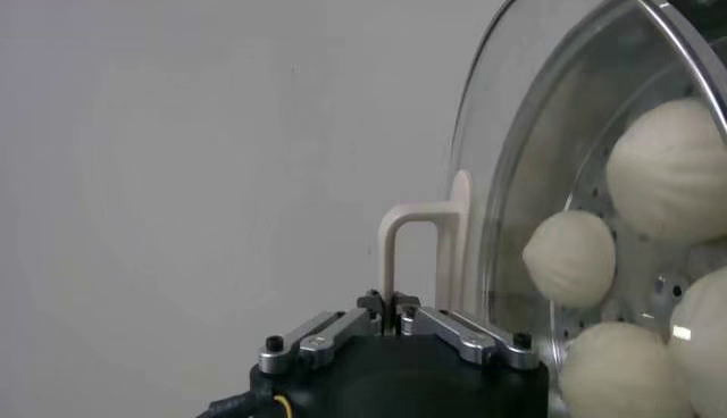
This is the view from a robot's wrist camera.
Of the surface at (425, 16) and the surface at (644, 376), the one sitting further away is the surface at (425, 16).
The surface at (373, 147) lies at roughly 51 centimetres from the camera.
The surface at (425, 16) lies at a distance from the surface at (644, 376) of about 46 centimetres.
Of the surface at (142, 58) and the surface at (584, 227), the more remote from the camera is the surface at (142, 58).
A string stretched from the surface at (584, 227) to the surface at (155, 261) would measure 53 centimetres.
